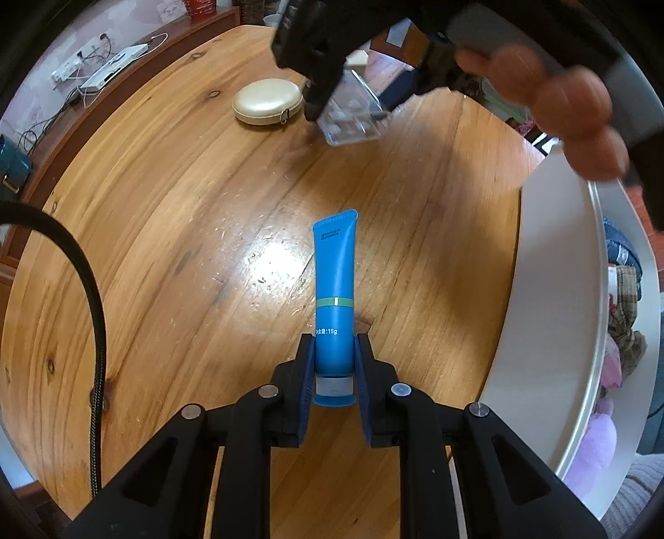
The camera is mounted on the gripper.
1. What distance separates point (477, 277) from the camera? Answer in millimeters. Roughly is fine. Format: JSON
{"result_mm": 169}
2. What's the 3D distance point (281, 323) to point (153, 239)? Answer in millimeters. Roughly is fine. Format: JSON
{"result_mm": 110}
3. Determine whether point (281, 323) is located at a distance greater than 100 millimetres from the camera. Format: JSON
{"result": true}
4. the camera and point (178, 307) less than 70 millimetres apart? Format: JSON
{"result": false}
